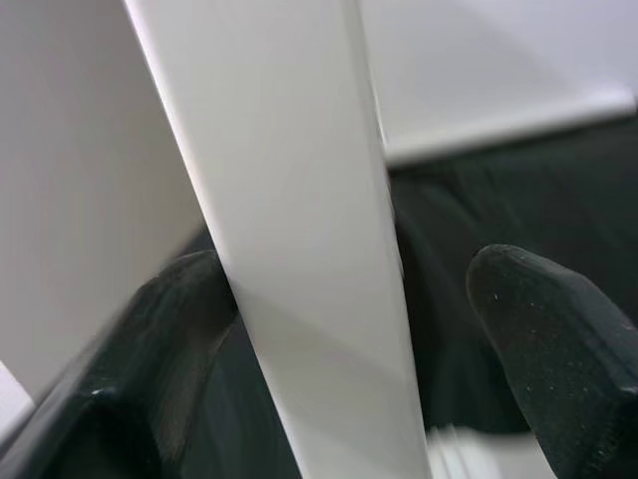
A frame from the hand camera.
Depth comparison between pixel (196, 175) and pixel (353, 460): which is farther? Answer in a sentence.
Pixel (353, 460), it's more distant.
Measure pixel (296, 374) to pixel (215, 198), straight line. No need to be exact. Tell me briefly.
Approximately 0.05 m.
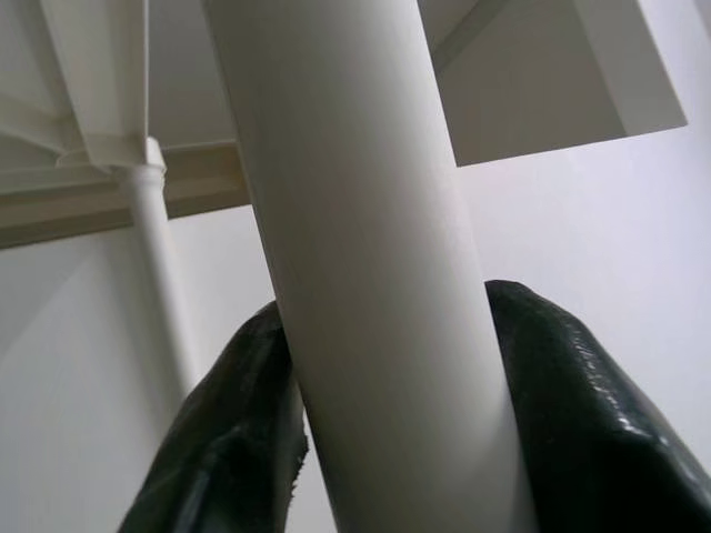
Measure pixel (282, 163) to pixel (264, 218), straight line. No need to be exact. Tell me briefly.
Approximately 0.01 m.
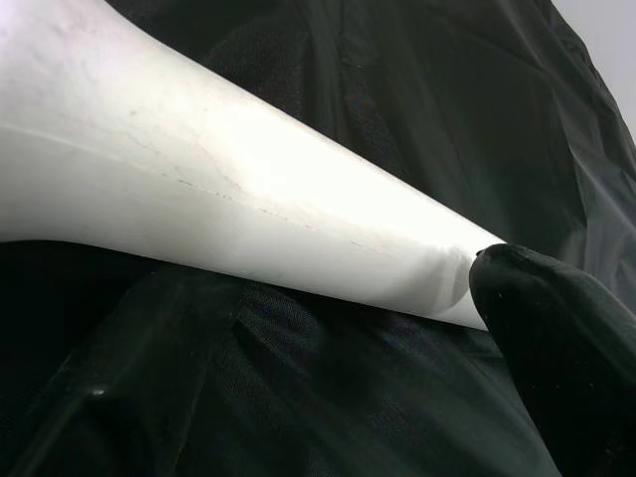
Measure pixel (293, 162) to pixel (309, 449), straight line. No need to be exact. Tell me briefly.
Approximately 0.07 m.
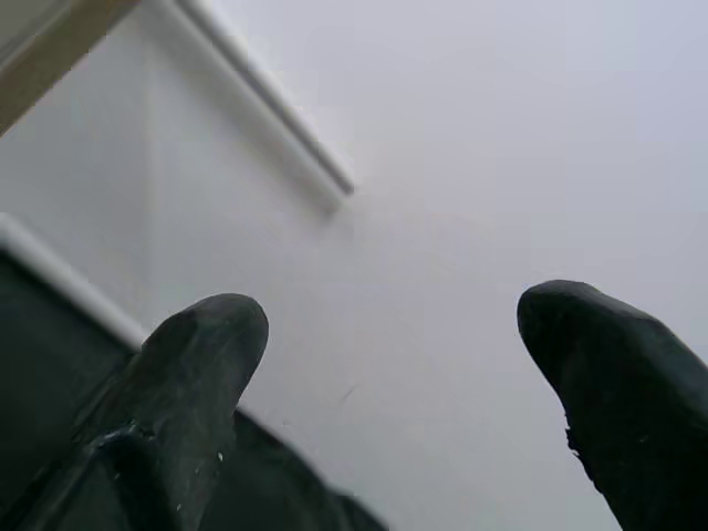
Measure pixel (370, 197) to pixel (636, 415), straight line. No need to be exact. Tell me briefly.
Approximately 0.54 m.
